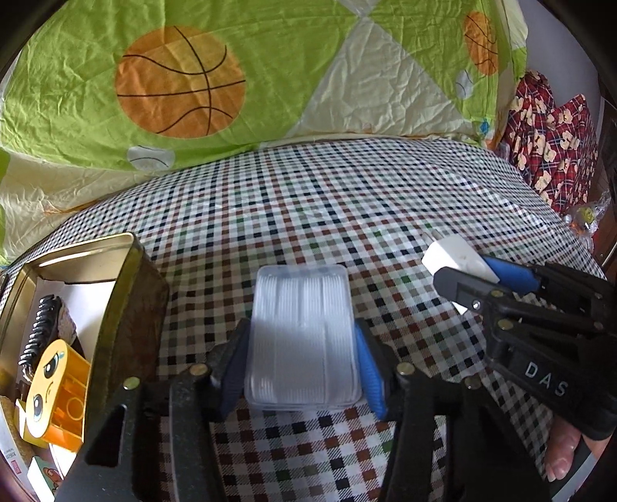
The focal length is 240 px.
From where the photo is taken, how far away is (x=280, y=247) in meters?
0.183

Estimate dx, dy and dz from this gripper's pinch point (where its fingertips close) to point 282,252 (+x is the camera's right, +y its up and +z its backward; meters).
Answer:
(-0.015, 0.044, -0.049)

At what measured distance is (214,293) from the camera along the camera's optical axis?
0.511ft

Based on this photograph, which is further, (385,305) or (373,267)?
(373,267)

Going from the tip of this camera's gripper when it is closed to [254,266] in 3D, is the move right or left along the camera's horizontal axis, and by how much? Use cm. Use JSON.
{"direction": "left", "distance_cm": 3.4}

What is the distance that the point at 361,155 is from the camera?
11.67 inches

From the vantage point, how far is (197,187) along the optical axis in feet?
0.816

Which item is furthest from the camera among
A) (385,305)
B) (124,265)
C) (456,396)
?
(385,305)

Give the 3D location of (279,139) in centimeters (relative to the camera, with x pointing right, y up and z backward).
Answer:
(-3.1, 17.4, -29.7)

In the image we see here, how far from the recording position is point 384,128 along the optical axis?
32.1cm

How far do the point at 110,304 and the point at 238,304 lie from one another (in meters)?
0.082

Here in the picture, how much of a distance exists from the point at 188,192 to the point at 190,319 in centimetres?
16.7

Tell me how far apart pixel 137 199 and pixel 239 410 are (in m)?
0.278

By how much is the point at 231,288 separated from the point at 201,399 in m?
0.101

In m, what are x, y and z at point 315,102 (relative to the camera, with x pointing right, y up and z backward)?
(0.018, 0.216, -0.262)

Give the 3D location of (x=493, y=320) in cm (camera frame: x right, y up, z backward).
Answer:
(8.1, -2.4, -7.3)

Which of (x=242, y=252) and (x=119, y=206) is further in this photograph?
(x=119, y=206)

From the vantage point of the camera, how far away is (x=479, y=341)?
0.121 m

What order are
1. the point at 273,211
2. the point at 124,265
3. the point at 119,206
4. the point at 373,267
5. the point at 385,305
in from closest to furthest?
the point at 124,265, the point at 385,305, the point at 373,267, the point at 273,211, the point at 119,206

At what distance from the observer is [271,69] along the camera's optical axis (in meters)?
0.210

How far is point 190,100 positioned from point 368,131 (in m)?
0.266

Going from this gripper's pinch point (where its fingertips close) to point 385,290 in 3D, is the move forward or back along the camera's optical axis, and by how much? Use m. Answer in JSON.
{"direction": "forward", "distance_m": 0.024}

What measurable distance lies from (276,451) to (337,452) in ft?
0.099

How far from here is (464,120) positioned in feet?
1.086

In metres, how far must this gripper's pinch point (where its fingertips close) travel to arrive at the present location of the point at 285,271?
0.032

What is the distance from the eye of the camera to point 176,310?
0.145 m

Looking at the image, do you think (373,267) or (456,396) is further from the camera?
(373,267)
